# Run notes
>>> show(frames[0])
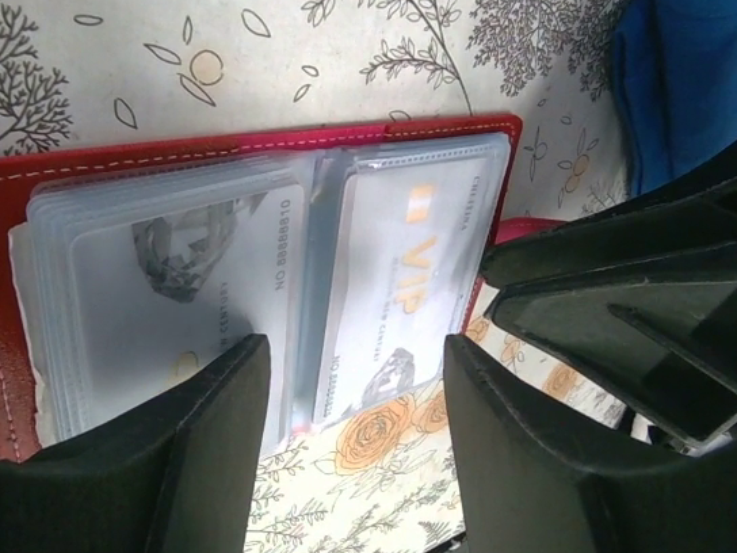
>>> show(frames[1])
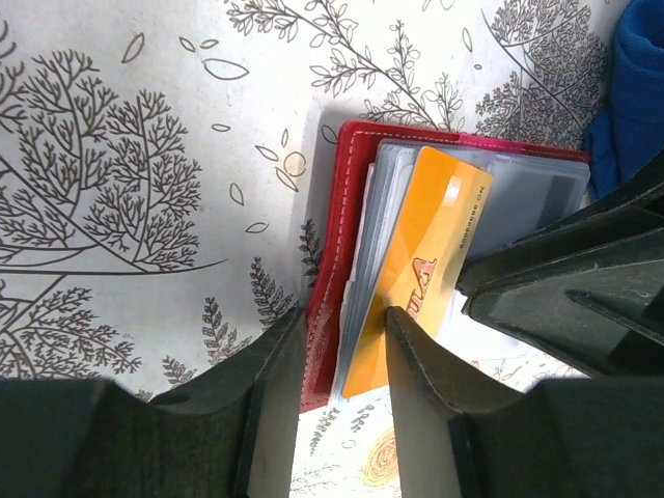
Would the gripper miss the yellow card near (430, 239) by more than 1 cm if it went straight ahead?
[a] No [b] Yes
[b]
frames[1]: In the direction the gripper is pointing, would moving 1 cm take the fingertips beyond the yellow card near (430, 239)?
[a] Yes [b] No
[b]
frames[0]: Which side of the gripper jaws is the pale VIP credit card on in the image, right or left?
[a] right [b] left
[a]
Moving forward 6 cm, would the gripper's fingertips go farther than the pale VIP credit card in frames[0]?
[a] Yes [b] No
[a]
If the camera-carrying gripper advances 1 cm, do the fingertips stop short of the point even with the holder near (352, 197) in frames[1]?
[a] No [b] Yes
[b]
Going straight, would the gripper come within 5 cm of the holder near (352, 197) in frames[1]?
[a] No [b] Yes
[b]
